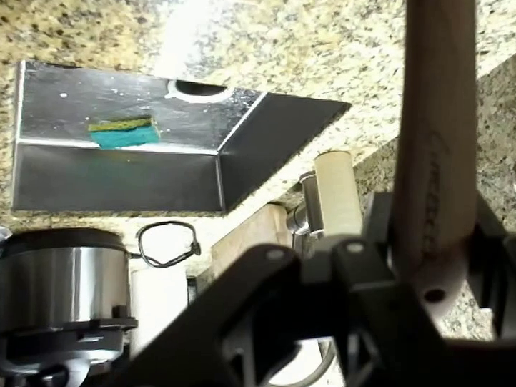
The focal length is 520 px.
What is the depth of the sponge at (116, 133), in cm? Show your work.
Real size: about 11.8 cm
Endpoints: (91, 137), (155, 128)
Size in the image = sqrt((155 - 91)^2 + (137 - 128)^2) = 65 px
Depth = focal length * real size / size in the image = 520 * 11.8 / 65 = 94.4 cm
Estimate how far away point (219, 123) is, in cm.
104.7
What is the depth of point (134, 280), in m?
1.39
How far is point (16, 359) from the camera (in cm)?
92.6
